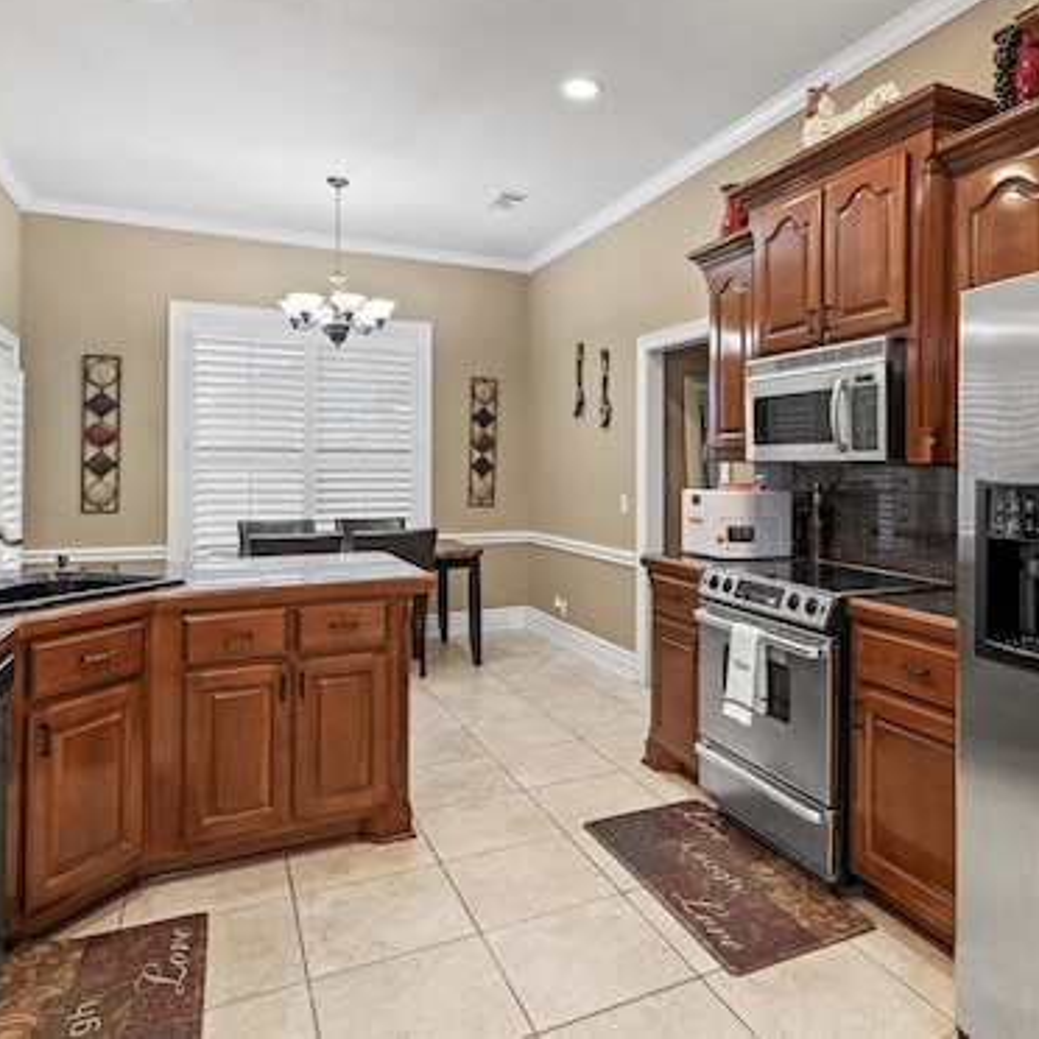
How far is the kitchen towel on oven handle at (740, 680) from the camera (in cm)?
301.6
